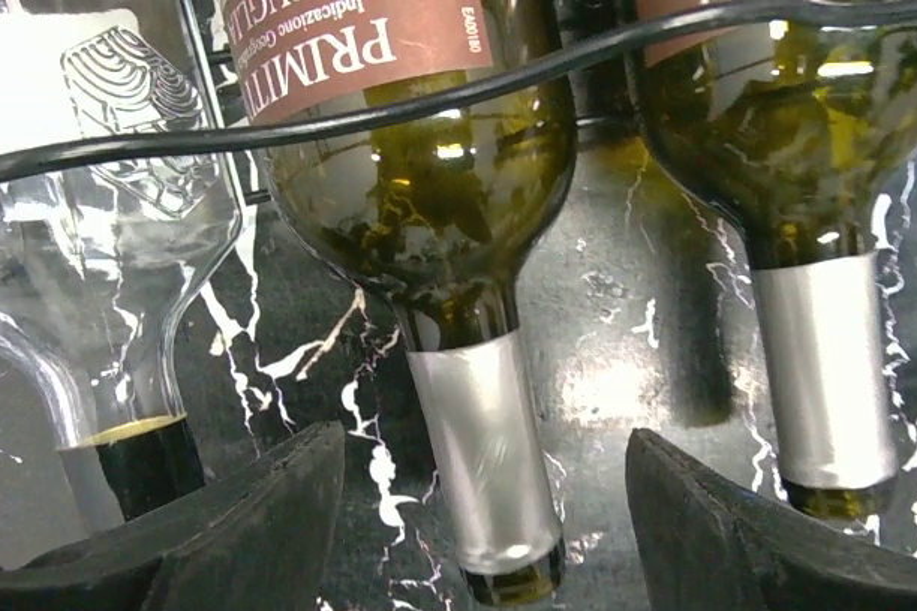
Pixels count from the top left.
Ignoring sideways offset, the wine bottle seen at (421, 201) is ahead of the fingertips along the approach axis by 3cm.
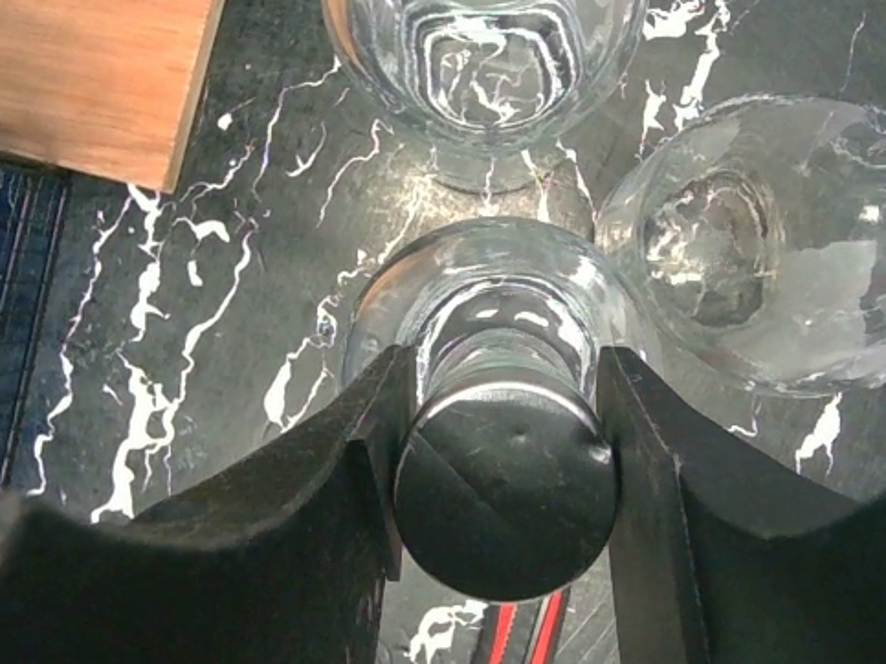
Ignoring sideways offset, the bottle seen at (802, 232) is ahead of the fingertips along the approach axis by 3cm.
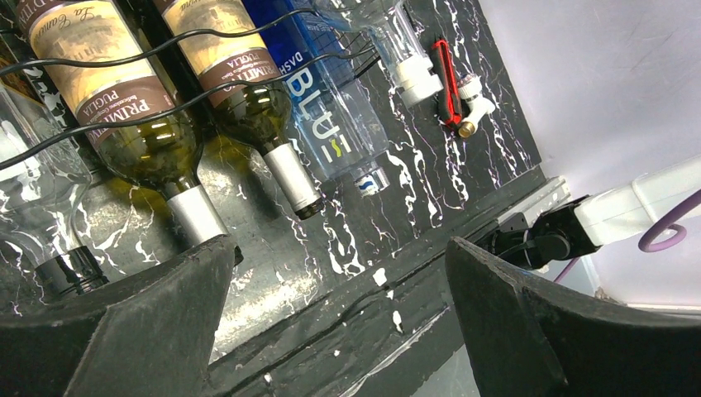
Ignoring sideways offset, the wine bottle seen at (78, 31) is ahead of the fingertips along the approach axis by 15cm.
